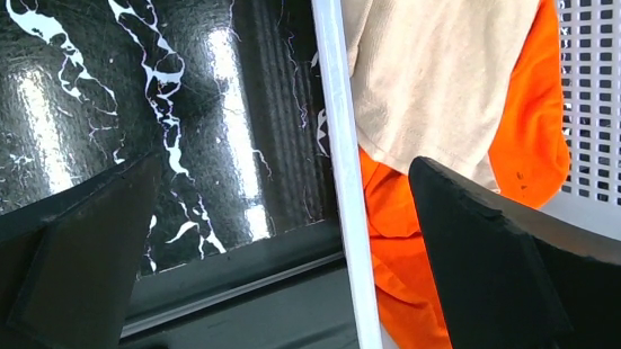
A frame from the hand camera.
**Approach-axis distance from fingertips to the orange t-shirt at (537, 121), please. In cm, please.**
14.0 cm ahead.

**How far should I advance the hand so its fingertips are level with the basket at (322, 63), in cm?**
I'd say 7.2 cm.

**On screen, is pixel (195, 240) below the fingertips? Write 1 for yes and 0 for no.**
1.

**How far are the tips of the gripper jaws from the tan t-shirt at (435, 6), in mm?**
175 mm away.

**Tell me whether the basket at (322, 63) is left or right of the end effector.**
That's right.

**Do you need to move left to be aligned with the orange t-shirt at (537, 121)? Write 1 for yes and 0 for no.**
0

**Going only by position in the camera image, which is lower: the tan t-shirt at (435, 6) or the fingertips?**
The fingertips are lower in the camera image.

